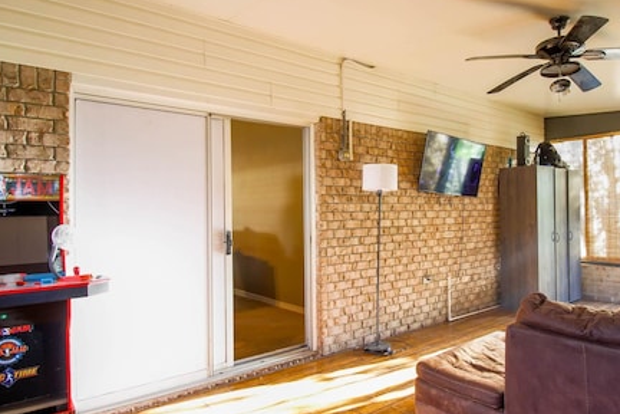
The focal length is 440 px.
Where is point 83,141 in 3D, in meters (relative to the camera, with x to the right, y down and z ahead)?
(-1.53, -0.45, 3.27)

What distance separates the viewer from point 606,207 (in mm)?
6101

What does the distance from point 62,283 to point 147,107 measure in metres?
1.64

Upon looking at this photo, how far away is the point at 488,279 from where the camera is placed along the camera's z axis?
5962 millimetres

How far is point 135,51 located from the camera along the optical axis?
3.37 m

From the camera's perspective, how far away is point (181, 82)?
3540 mm

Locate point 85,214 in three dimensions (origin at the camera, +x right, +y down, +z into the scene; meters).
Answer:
(-1.52, 0.06, 3.25)

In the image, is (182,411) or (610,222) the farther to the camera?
(610,222)

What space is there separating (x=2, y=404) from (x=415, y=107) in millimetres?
4487

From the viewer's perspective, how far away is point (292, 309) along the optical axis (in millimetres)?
6145

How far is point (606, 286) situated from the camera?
19.7 feet

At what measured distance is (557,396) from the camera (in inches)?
75.7

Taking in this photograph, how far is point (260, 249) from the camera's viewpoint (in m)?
6.76

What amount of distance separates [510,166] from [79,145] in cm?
545

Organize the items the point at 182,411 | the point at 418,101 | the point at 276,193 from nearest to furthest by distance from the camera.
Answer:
the point at 182,411, the point at 418,101, the point at 276,193

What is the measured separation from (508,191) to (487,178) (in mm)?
369

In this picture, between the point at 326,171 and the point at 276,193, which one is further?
the point at 276,193

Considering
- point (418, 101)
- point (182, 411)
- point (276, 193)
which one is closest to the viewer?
point (182, 411)

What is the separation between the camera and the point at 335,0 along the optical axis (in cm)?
327

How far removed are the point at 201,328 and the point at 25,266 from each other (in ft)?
4.98

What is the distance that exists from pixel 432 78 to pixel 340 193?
1.95 metres

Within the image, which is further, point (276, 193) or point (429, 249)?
point (276, 193)

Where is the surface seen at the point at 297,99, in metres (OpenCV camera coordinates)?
(-0.09, -0.99, 4.14)
